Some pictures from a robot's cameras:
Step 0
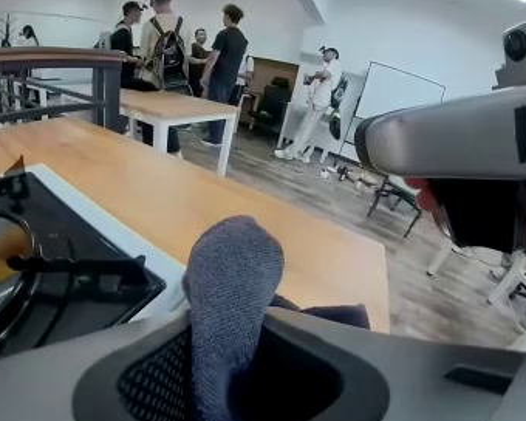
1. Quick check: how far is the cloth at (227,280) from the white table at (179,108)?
About 1.26 meters
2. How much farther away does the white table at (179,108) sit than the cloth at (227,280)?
About 1.03 meters
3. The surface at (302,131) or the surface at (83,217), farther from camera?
The surface at (302,131)
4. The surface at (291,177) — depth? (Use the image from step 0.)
About 2.78 meters
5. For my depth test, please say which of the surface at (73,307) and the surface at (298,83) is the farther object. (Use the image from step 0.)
The surface at (298,83)
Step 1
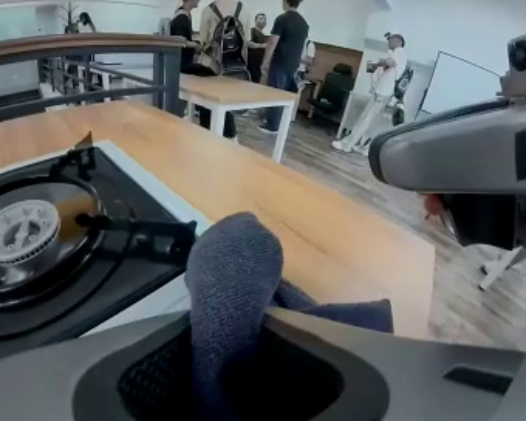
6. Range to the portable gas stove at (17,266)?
About 0.10 meters
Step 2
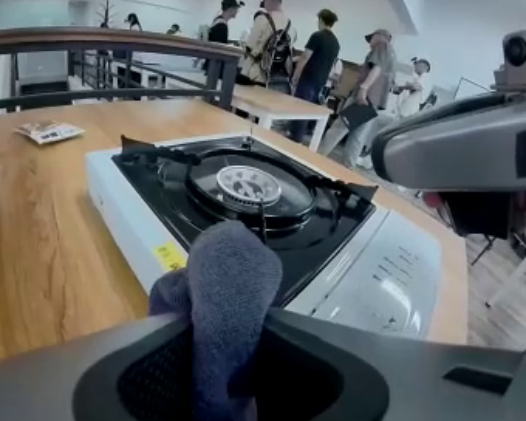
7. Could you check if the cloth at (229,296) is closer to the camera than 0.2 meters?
Yes
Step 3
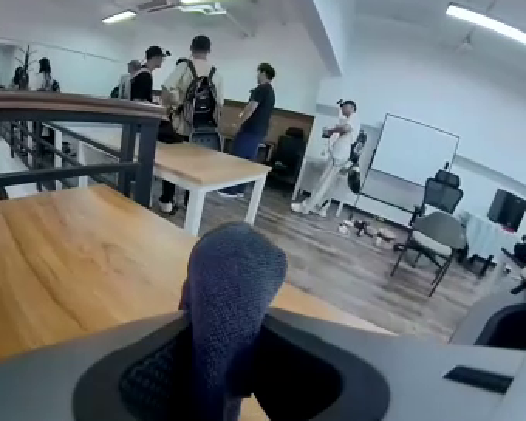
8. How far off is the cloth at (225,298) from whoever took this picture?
About 0.08 meters
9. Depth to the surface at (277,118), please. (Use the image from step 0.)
About 3.87 meters
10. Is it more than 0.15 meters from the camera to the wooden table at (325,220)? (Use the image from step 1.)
Yes
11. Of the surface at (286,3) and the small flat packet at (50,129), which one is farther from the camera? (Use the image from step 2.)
The surface at (286,3)
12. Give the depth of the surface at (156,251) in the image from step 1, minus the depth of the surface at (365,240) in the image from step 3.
-2.79 meters
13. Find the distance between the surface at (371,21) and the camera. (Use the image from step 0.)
About 2.83 meters
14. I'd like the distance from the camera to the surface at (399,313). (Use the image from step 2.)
About 0.15 meters
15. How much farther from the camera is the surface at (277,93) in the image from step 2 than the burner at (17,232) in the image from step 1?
1.67 meters
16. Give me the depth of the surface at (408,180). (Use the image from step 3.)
About 3.45 meters
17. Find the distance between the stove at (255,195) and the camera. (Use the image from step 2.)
About 0.22 meters
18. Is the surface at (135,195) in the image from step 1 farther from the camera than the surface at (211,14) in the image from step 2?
No
